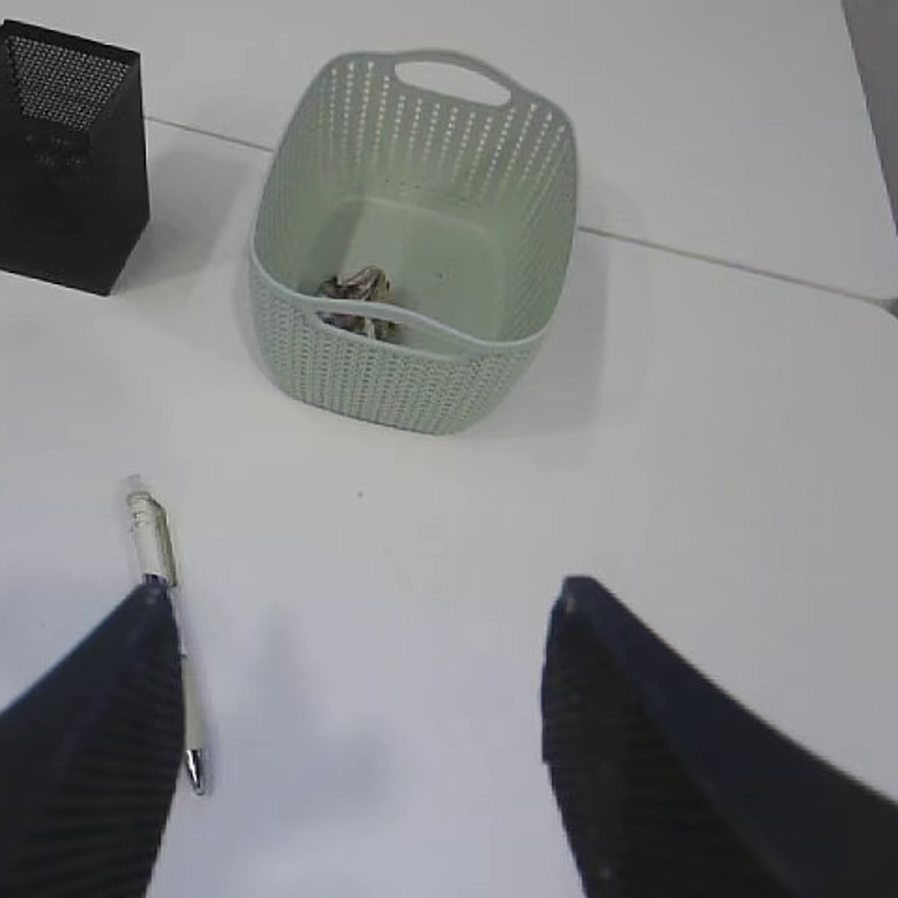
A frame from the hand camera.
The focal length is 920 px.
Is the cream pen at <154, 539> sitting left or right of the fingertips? Left.
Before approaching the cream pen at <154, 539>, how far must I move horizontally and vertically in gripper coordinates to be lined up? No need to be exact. 9 cm to the left, 15 cm down.
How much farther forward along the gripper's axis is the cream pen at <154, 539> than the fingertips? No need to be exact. 26 cm.
